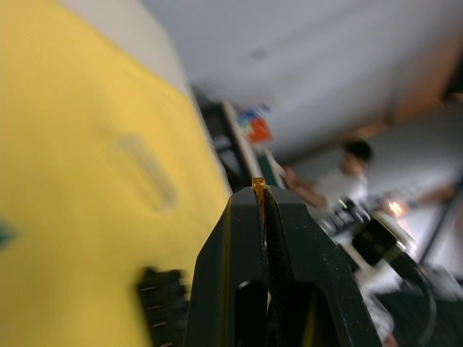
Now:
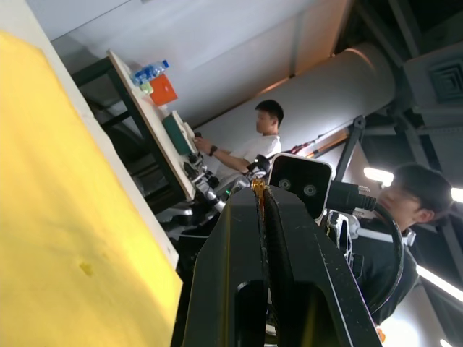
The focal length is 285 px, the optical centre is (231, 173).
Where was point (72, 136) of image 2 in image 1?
[203, 158]
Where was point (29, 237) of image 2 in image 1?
[187, 215]
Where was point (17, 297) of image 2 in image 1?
[183, 246]
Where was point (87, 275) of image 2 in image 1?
hidden
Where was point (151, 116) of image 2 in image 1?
[247, 149]
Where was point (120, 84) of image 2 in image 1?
[227, 122]
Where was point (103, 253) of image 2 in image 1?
hidden
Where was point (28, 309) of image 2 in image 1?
[188, 255]
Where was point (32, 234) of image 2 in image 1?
[188, 214]
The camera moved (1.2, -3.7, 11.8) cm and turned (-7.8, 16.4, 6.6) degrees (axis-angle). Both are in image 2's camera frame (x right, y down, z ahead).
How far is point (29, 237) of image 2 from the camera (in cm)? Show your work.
In image 1: (187, 215)
Lens distortion: small
Corrected for the turn = (187, 215) rotated by (7.8, -16.4, -6.6) degrees = (102, 188)
Shift in x = 102 - 29 = 73 px
Pixels from centre = 102 - 231 = -129 px
Depth = (focal length * move right - pixels from centre * move ahead) / shift = (285 * 1.2 - (-129) * 11.8) / 73 = (342 - (-1522.2)) / 73 = 1864.2 / 73 = 25.5 cm
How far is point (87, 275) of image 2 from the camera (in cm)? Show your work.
In image 1: hidden, so can't triangulate
Depth ~ 29.6 cm
